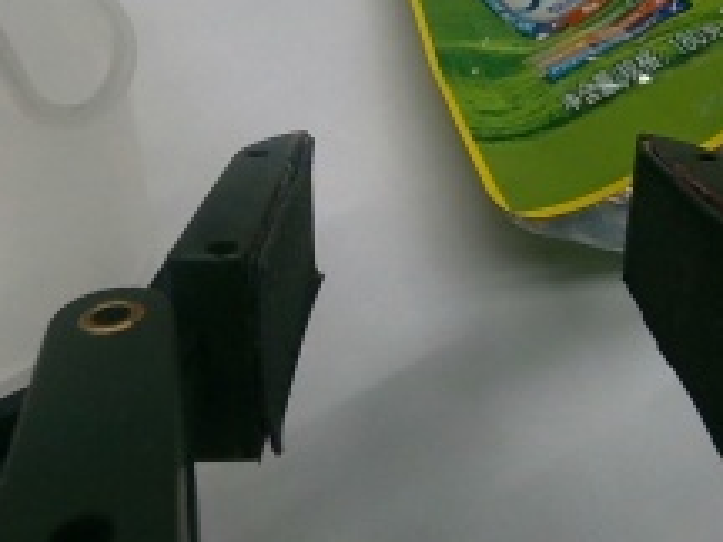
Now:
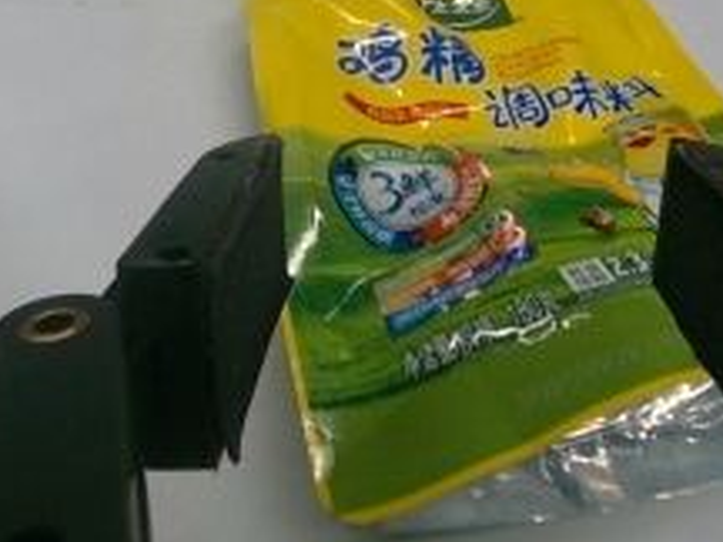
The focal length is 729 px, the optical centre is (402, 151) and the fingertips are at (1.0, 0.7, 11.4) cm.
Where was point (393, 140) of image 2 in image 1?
out of view
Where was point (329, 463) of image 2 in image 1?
[499, 178]
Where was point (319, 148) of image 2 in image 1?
out of view
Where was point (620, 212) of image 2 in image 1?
out of view
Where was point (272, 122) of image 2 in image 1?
out of view
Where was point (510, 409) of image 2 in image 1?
[685, 118]
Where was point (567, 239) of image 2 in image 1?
out of view
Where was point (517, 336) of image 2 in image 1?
[683, 61]
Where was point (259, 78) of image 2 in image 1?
out of view
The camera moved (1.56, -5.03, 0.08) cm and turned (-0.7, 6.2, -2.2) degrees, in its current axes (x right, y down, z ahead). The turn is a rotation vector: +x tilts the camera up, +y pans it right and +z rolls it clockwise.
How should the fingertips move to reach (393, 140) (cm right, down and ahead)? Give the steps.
In image 1: out of view, so can't triangulate
Depth: about 19.7 cm
Right of the camera = (x - centre x) * depth / focal length = (393 - 402) * 19.7 / 729 = -0.2 cm
Down from the camera = (y - centre y) * depth / focal length = (140 - 151) * 19.7 / 729 = -0.3 cm
Offset = (right, down, depth) - fingertips = (-0.2, -0.3, 19.7) - (1.0, 0.7, 11.4) = (-1.2, -1.0, 8.3) cm
Between the fingers? no
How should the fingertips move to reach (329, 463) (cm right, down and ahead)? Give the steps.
In image 1: (499, 178)
Lens distortion: small
With the camera's turn undone = (499, 178) rotated by (0.7, -6.2, 2.2) degrees = (419, 171)
Parallax in y = 171 - 463 = -292 px
Pixels from centre = 171 - 151 = 20 px
Depth = (focal length * move down - pixels from centre * move ahead) / parallax = (729 * (-5.03) - 20 * 0.08) / (-292) = (-3666.87 - 1.6) / (-292) = -3668.47 / (-292) = 12.6 cm
Right of the camera = (x - centre x) * depth / focal length = (329 - 402) * 12.6 / 729 = -1.3 cm
Down from the camera = (y - centre y) * depth / focal length = (463 - 151) * 12.6 / 729 = 5.4 cm
Offset = (right, down, depth) - fingertips = (-1.3, 5.4, 12.6) - (1.0, 0.7, 11.4) = (-2.3, 4.7, 1.2) cm
Between the fingers? no
